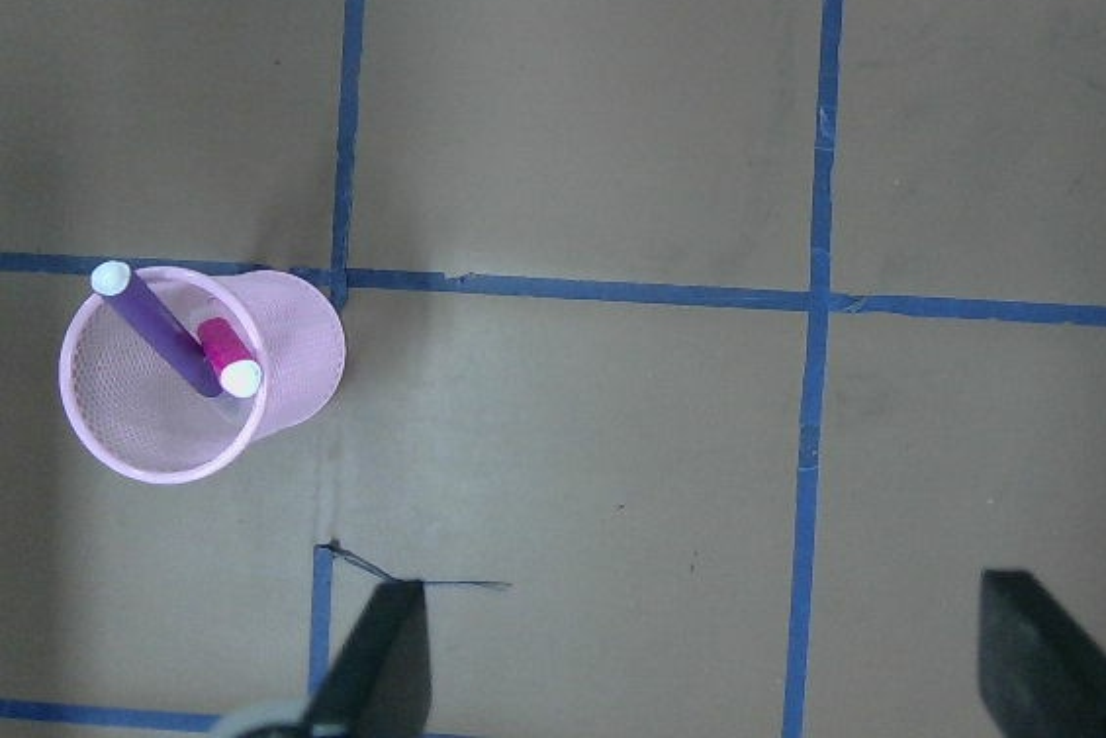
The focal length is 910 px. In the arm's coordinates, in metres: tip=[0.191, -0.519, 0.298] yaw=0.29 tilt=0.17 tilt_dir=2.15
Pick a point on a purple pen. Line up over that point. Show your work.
Purple pen: pixel (114, 282)
Going straight down, the gripper lands at: (687, 411)
Error right in the image ≈ -0.195 m
Error up in the image ≈ 0.066 m
Image right, in the arm's axes = (cos(yaw), sin(yaw)) = (cos(0.29), sin(0.29)) = (0.958, 0.286)
Image up, in the arm's axes = (-sin(yaw), cos(yaw)) = (-0.286, 0.958)
Move = error right * image right + error up * image up = -0.195 * (0.958, 0.286) + 0.066 * (-0.286, 0.958) = (-0.206, 0.007) m
Target = tip + move = (0.191, -0.519) + (-0.206, 0.007) = (-0.015, -0.512) m
Length of the move = sqrt((-0.206)^2 + 0.007^2) = 0.206 m
Already lined up (within 0.02 m)? 0.206 >= 0.02, so no
